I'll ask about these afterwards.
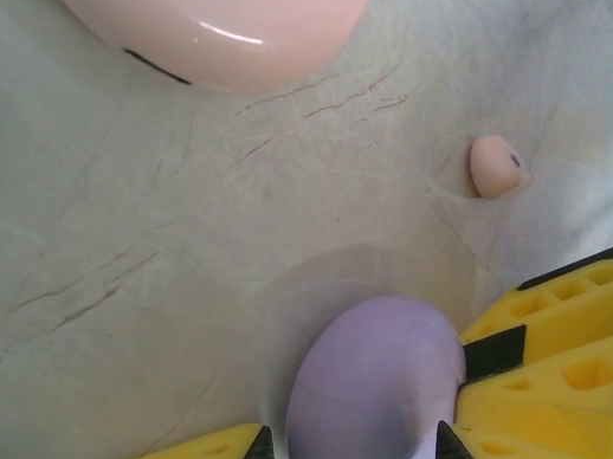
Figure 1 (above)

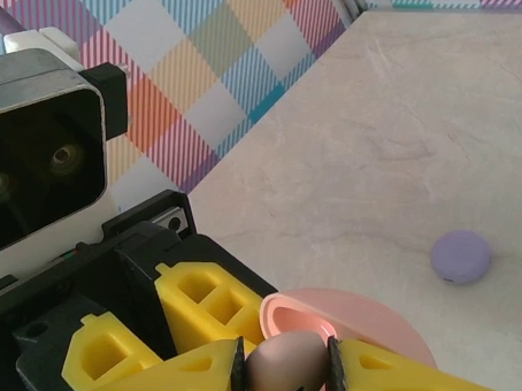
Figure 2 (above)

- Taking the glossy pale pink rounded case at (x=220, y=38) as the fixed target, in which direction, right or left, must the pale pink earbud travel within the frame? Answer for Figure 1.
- left
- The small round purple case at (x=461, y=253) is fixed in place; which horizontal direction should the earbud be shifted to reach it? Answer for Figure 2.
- right
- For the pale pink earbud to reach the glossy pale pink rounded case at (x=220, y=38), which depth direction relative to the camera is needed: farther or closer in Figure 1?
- closer
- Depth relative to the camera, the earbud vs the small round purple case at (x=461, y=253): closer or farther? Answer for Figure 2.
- closer
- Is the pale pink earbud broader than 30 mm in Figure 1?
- no
